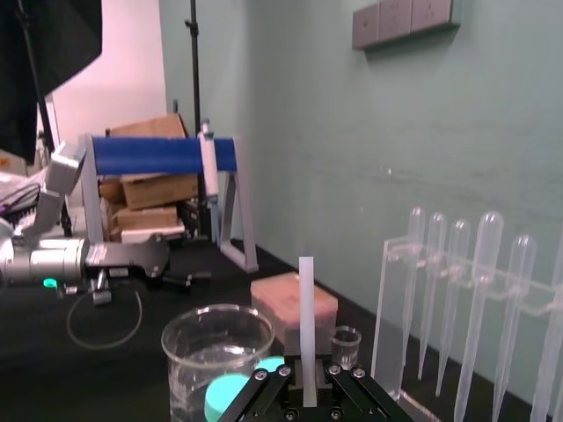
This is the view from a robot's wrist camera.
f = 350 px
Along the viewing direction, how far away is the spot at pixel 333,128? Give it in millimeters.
~1010 mm
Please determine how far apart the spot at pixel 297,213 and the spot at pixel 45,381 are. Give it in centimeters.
~90.8 cm
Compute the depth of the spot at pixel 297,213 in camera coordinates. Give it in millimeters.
~1227 mm
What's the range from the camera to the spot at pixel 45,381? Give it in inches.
~16.0 in
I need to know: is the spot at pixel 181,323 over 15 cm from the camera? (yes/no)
Yes
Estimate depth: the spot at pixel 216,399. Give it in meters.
~0.217 m
